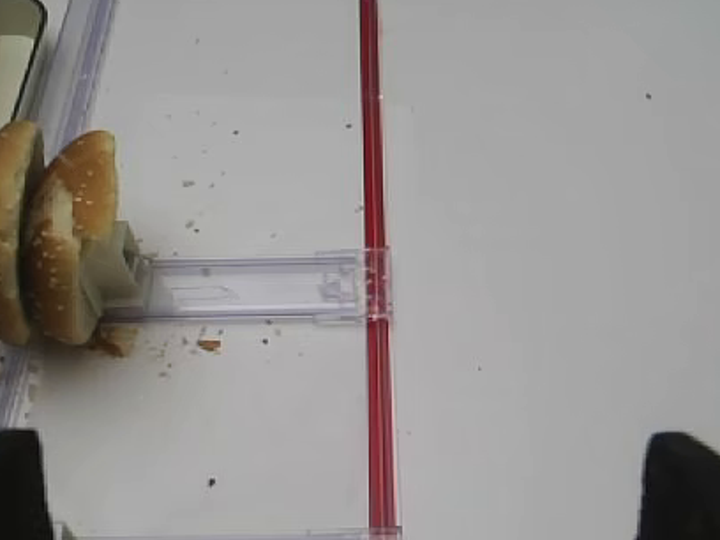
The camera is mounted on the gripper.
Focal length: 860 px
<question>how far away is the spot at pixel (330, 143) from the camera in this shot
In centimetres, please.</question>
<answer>44.4 centimetres</answer>
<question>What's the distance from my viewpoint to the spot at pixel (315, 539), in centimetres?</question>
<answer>32.6 centimetres</answer>
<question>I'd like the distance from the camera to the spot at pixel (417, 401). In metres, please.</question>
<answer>0.357 metres</answer>
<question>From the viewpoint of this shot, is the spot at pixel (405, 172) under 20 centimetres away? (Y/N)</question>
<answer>N</answer>
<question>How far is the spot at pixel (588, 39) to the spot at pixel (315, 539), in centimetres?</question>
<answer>31.9 centimetres</answer>
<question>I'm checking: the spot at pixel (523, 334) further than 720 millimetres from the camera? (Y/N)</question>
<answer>N</answer>
